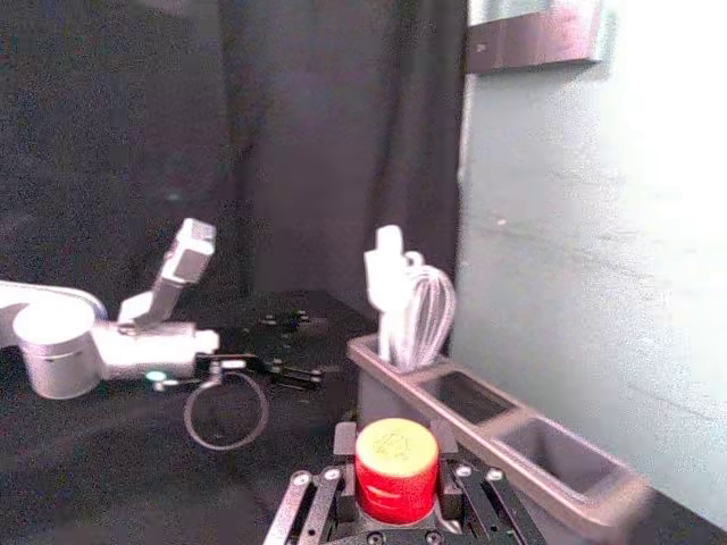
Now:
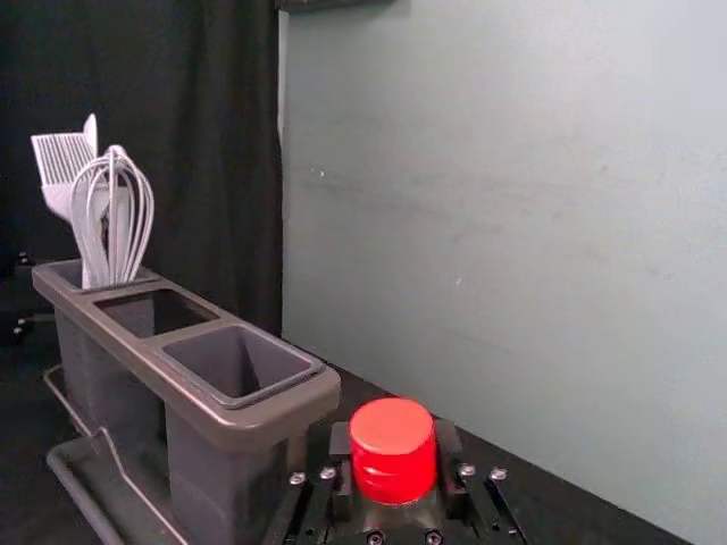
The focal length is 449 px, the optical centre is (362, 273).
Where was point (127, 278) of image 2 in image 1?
[427, 360]
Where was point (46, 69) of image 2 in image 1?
[281, 141]
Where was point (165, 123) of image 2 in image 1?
[363, 177]
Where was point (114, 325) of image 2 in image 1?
[448, 410]
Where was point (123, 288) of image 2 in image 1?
[428, 371]
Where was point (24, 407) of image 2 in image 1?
[300, 432]
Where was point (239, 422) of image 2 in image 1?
[600, 520]
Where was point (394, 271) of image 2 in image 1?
[574, 322]
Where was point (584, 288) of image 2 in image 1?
out of view
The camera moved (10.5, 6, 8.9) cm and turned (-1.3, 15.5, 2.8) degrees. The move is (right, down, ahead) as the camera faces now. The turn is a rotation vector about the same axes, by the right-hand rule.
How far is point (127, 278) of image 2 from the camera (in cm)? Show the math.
Same point in image 1: (427, 360)
Lens distortion: small
With the camera's turn undone = (427, 360) rotated by (1.3, -15.5, -2.8) degrees = (309, 349)
Shift in x = 309 - 127 = 182 px
Pixels from centre = 309 - 362 = -53 px
Depth = (focal length × move right - pixels from centre × move ahead) / shift = (449 × 10.5 - (-53) × 8.9) / 182 = (4714.5 - (-471.7)) / 182 = 5186.2 / 182 = 28.5 cm
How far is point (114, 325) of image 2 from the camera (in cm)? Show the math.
Same point in image 1: (448, 410)
Lens distortion: small
With the camera's turn undone = (448, 410) rotated by (1.3, -15.5, -2.8) degrees = (331, 395)
Shift in x = 331 - 114 = 217 px
Pixels from centre = 331 - 362 = -31 px
Depth = (focal length × move right - pixels from centre × move ahead) / shift = (449 × 10.5 - (-31) × 8.9) / 217 = (4714.5 - (-275.9)) / 217 = 4990.4 / 217 = 23.0 cm
